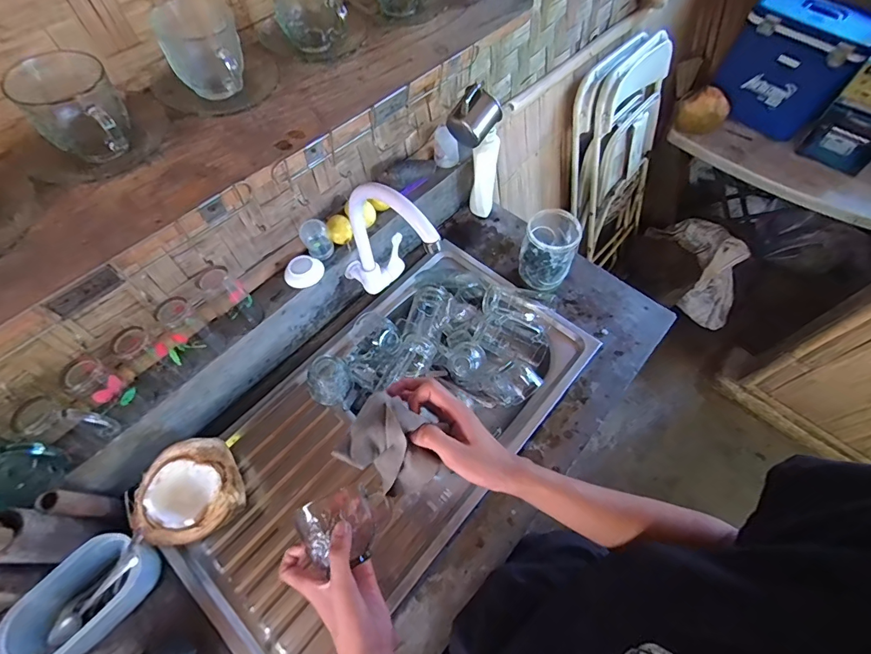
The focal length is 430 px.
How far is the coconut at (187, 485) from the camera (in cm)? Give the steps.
Edges: (134, 493), (245, 493)
True span: about 16.8 cm
Span in the image = 245 - 134 = 111 px
Depth = focal length * true span / span in the image = 430 * 16.8 / 111 = 65.1 cm
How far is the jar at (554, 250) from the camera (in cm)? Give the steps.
Edges: (562, 209), (535, 290)
True span: about 16.6 cm
Span in the image = sqrt((562 - 535)^2 + (290 - 209)^2) = 85 px
Depth = focal length * true span / span in the image = 430 * 16.6 / 85 = 84.0 cm
